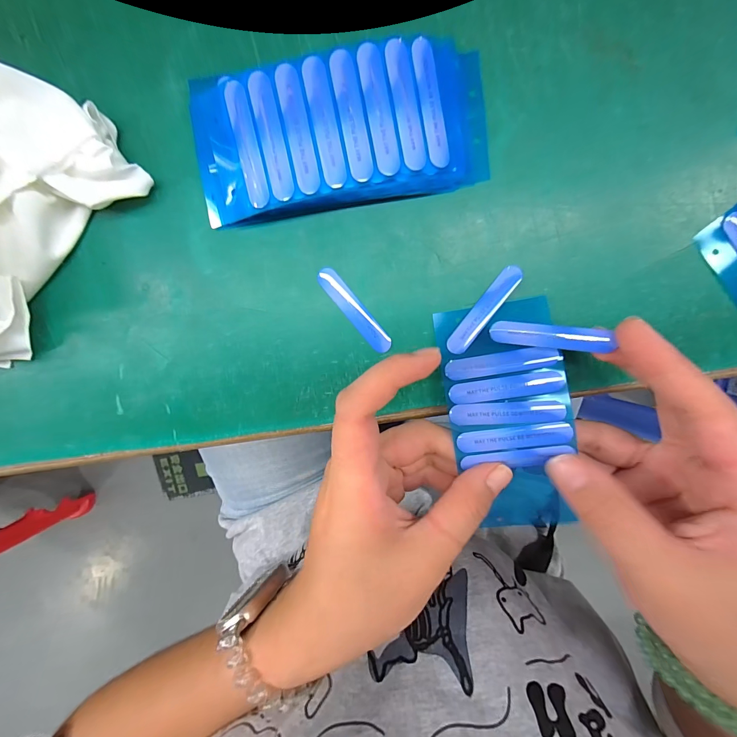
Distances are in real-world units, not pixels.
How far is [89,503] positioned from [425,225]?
1302mm

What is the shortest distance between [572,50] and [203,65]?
0.168 meters

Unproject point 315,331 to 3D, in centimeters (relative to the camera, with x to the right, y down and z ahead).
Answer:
(-2.7, -1.9, 17.6)

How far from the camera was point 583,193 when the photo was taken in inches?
6.40

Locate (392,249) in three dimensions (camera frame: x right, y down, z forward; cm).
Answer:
(1.2, -5.9, 16.9)

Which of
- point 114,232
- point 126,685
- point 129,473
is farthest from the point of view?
point 129,473

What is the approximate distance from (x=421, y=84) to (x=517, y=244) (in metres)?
0.081

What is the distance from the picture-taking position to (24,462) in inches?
7.57

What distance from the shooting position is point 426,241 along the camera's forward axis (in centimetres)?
16.8

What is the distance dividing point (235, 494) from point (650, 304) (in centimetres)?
35.9

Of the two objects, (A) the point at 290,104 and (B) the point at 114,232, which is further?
(B) the point at 114,232

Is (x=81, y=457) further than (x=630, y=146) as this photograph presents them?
Yes

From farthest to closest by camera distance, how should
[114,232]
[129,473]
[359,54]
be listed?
[129,473]
[114,232]
[359,54]

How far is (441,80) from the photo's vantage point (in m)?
0.153

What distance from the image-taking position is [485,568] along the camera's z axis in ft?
0.719

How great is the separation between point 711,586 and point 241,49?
0.291 meters

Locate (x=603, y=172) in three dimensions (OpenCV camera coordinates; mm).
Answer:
(110, -91, 161)

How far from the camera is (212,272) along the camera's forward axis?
17.2 centimetres

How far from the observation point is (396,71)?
0.144 m

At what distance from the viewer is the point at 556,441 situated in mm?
157

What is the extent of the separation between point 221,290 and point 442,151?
0.401ft

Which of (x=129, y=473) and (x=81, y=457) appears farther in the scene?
(x=129, y=473)

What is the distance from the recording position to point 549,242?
16.7 centimetres
